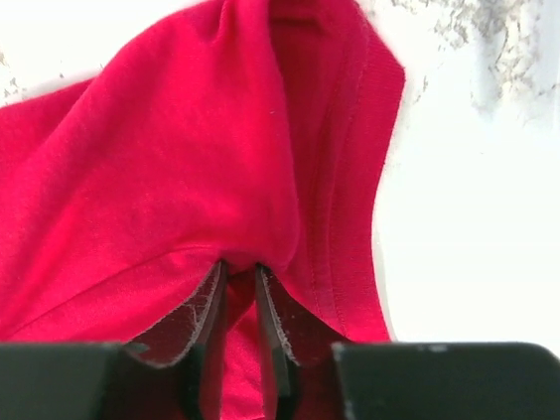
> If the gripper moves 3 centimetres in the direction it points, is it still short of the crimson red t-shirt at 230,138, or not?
no
